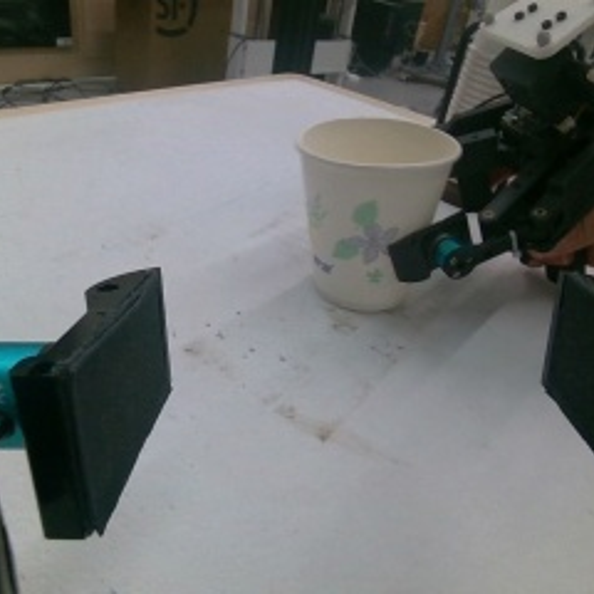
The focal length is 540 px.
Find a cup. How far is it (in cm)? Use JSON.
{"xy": [365, 204], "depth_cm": 24.5}
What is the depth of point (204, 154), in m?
0.43
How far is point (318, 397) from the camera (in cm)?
22.4
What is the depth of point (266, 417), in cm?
21.0
